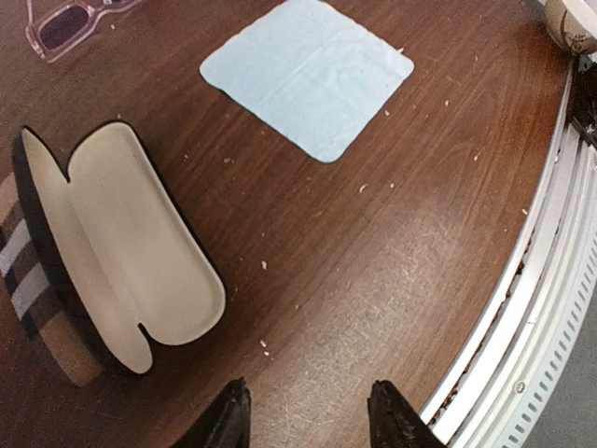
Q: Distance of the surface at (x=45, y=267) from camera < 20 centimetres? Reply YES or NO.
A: YES
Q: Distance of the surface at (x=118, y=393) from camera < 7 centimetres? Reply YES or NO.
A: NO
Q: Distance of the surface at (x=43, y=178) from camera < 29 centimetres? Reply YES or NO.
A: YES
